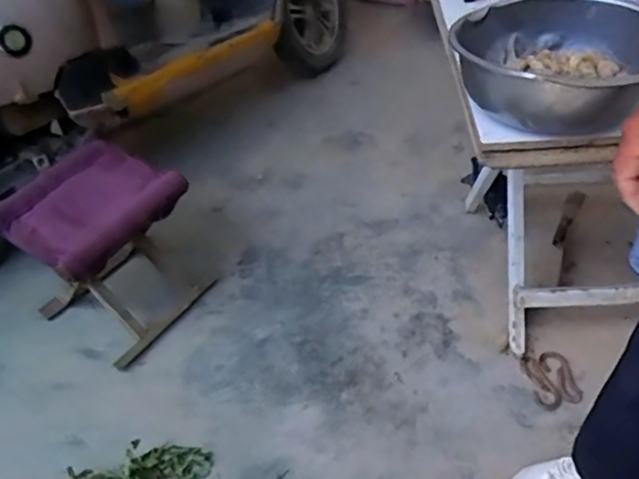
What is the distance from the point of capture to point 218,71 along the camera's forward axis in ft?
4.829

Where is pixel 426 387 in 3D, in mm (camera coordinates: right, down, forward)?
(193, 267, 1026)

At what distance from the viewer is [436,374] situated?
3.434 ft

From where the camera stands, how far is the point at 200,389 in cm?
105.3

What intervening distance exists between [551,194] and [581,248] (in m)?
0.181

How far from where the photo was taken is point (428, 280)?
49.24 inches

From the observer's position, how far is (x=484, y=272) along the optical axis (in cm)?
120.9

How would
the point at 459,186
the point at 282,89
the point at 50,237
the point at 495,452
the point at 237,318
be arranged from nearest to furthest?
1. the point at 495,452
2. the point at 50,237
3. the point at 237,318
4. the point at 459,186
5. the point at 282,89

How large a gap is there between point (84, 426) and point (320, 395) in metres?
0.429

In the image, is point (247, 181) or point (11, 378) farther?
point (247, 181)

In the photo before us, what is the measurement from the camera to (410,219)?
4.399ft

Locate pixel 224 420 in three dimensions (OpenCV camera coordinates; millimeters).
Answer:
(-168, 318, 1003)

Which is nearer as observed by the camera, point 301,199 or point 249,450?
point 249,450

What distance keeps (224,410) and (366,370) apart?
0.882ft

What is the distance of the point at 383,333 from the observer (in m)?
1.119

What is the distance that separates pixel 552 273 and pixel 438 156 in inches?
19.37

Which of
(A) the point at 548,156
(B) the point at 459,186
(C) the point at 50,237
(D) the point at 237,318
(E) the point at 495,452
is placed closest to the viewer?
(A) the point at 548,156

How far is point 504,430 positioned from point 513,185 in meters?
0.415

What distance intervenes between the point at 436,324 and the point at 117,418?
2.063 feet

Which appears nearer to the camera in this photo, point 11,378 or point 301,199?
point 11,378

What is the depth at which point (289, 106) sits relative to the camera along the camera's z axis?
167.1 cm

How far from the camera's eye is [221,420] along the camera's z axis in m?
1.002

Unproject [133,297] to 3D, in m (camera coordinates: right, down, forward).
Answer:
(-0.404, 0.126, 1.234)
